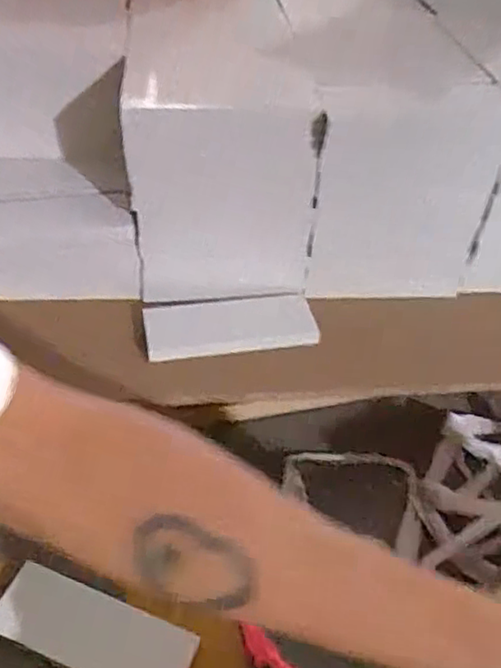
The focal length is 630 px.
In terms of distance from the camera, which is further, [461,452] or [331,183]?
[461,452]

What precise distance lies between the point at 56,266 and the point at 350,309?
32.6 cm

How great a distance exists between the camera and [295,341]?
0.662 metres

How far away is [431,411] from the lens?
2.449 feet

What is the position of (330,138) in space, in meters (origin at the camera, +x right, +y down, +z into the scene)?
(0.071, -0.176, 0.568)

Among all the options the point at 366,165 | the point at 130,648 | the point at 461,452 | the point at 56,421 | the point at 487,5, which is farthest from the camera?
the point at 487,5

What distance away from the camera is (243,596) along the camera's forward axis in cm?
31.7

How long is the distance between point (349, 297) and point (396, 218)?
0.111 metres

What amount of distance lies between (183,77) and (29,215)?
0.929ft

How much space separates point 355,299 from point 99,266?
0.943ft

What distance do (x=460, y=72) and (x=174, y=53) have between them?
0.339 metres

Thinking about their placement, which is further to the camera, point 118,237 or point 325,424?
point 325,424

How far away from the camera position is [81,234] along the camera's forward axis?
0.637 metres

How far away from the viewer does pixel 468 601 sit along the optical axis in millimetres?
310

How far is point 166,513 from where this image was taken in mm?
314

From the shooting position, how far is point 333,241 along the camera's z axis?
2.207 feet

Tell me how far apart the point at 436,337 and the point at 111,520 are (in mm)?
460

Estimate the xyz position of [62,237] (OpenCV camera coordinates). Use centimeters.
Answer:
(-19.4, -10.0, 64.4)

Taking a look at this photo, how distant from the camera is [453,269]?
682 mm

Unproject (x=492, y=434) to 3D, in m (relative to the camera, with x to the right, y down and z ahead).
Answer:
(0.275, 0.115, 0.729)

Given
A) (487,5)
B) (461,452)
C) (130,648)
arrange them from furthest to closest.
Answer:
1. (487,5)
2. (461,452)
3. (130,648)

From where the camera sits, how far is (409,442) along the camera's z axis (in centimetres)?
73.5

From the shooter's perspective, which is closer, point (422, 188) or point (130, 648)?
point (130, 648)
